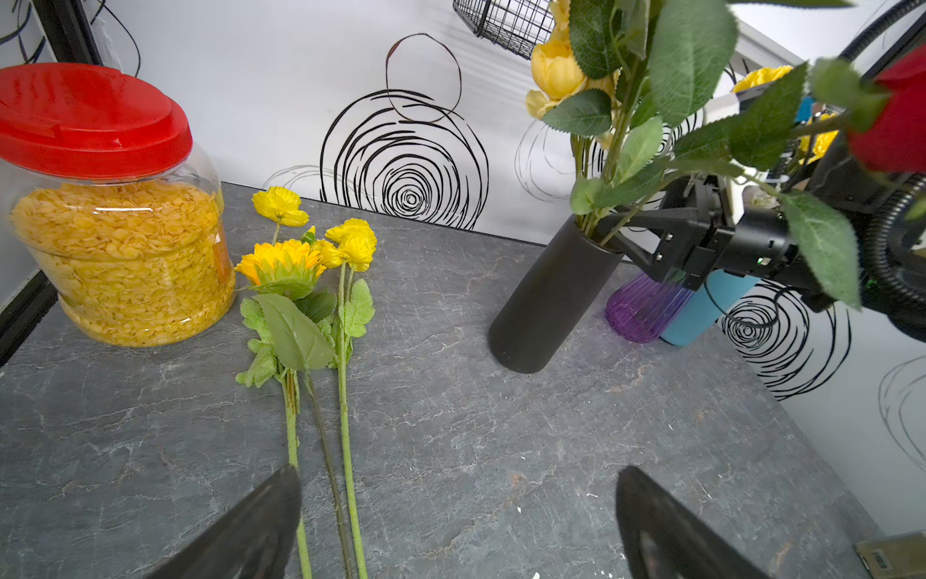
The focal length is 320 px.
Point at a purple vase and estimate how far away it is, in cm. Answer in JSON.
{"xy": [644, 306], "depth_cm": 57.1}
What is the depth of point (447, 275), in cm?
55.0
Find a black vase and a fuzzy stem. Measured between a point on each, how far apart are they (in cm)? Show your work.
Black vase: at (557, 290), depth: about 37.3 cm
Fuzzy stem: at (342, 330), depth: about 38.5 cm
Offset across the image: about 25.6 cm
Depth offset = 38.5 - 37.3 = 1.2 cm
Total distance = sqrt(offset across the image^2 + depth offset^2) = sqrt(25.6^2 + 1.2^2) = 25.6 cm
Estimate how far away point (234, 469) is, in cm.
28.7
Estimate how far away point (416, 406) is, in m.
0.384
